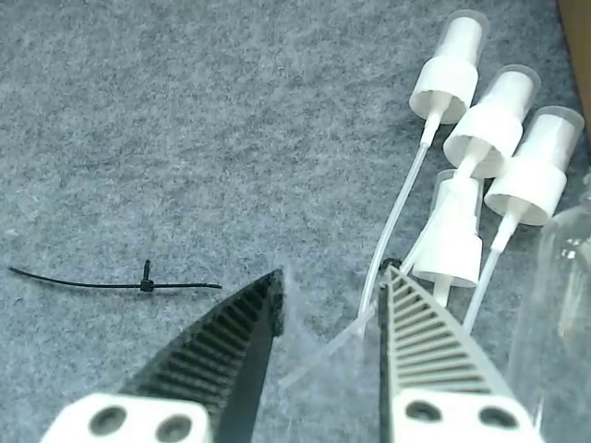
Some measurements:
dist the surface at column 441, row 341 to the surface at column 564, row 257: 0.092 m.
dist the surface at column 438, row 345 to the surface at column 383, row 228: 0.083 m.
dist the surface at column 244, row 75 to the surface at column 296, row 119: 0.036 m.
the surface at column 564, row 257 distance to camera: 0.155 m.
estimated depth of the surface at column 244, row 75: 0.199 m.
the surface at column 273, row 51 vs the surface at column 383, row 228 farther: The surface at column 273, row 51.
